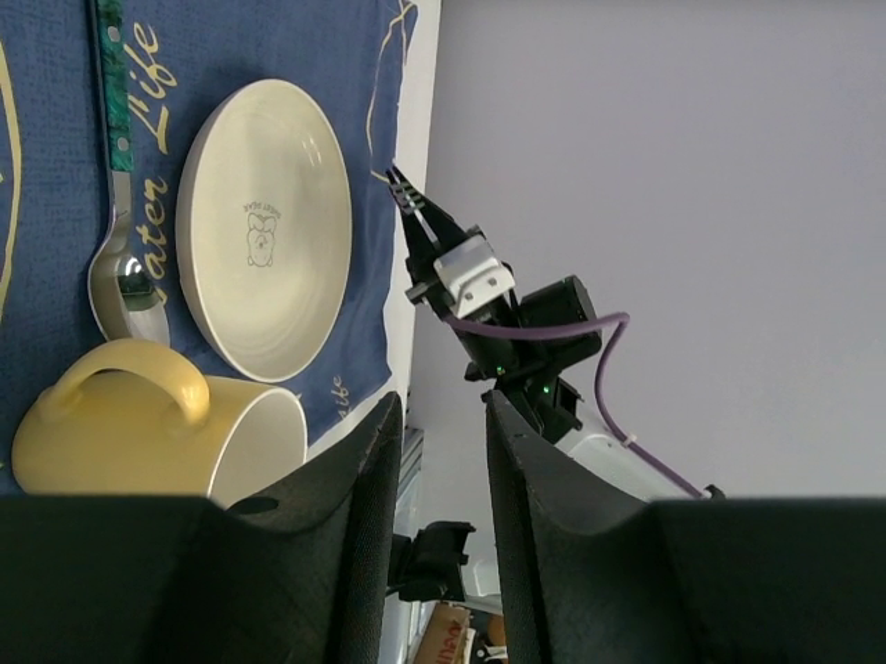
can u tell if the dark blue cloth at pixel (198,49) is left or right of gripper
Left.
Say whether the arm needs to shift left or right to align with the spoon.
Left.
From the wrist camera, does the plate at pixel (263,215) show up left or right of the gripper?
Left.
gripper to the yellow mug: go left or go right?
Left.
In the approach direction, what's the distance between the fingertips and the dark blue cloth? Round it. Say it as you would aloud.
Twenty-three centimetres.
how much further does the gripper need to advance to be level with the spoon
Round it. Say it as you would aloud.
Nine centimetres.
